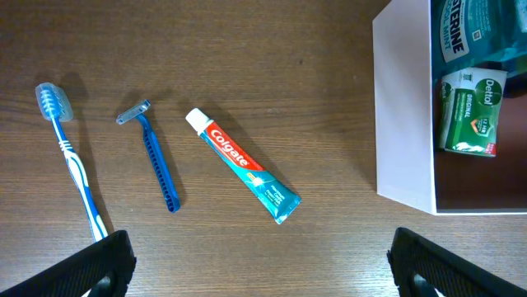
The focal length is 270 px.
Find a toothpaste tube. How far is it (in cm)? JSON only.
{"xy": [278, 199], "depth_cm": 27.3}
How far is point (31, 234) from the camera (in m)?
0.274
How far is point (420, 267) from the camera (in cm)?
7.8
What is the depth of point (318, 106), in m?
0.286
